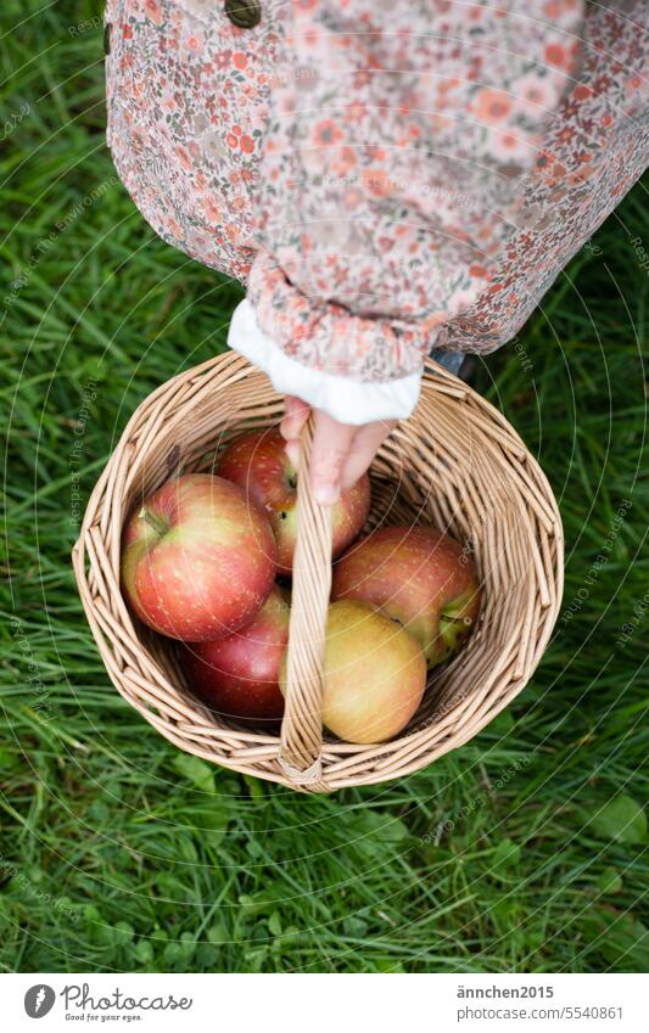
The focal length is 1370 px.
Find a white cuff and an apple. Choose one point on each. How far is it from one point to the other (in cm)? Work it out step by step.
White cuff: pixel (318, 381), depth: about 51.2 cm
Apple: pixel (197, 559), depth: about 65.1 cm
Difference across the image: about 9.2 cm
Depth difference = 65.1 - 51.2 = 13.9 cm
Distance = sqrt(difference across the image^2 + depth difference^2) = sqrt(9.2^2 + 13.9^2) = 16.7 cm
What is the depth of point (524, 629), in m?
0.651
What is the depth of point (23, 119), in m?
0.922
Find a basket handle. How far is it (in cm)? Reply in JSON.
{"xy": [307, 633], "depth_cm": 59.4}
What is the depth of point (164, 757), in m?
0.796
